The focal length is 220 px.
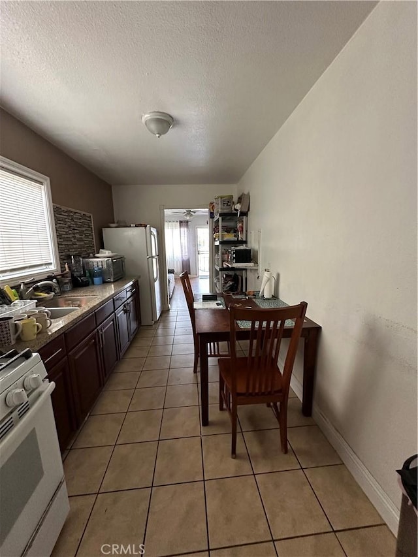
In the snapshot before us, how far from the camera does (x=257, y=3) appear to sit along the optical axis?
39.9 inches

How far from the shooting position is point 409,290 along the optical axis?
932mm

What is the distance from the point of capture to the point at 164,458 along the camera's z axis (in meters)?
1.44

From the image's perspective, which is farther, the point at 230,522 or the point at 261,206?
the point at 261,206

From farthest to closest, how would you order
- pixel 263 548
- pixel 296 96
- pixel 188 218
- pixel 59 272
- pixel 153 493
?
1. pixel 188 218
2. pixel 59 272
3. pixel 296 96
4. pixel 153 493
5. pixel 263 548

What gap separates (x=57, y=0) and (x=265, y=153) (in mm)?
2102

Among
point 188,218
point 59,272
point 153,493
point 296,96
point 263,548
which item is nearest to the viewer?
point 263,548

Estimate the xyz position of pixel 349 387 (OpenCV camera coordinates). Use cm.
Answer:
(84, 65, 133)

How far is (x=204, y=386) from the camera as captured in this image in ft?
5.25

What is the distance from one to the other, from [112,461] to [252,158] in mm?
3379

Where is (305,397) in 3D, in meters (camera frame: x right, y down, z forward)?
(0.75, 0.92, 1.72)

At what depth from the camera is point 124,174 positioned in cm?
349

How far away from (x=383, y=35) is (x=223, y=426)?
95.0 inches

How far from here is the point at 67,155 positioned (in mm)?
2678

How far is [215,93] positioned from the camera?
5.37 ft

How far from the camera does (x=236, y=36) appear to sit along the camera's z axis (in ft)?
3.84

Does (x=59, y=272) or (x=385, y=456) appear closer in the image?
(x=385, y=456)

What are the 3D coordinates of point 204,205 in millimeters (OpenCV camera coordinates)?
(-81, -1396, 4266)

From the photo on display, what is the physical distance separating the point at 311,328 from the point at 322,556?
1085 mm

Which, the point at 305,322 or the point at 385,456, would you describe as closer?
the point at 385,456

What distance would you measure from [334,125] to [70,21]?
1497 millimetres

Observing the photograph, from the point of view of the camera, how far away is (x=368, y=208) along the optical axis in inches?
44.7

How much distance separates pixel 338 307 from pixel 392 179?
0.75 meters
